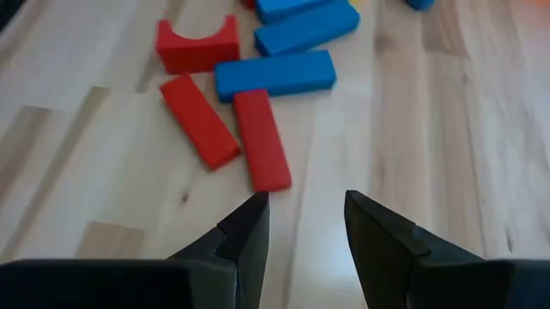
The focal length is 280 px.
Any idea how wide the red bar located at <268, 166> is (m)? ~0.024 meters.
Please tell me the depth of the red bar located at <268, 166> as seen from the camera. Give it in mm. ~181 millimeters.
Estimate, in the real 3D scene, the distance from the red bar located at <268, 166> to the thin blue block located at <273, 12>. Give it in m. ~0.140 meters.
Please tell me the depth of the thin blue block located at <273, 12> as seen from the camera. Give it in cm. ~23.5 centimeters.
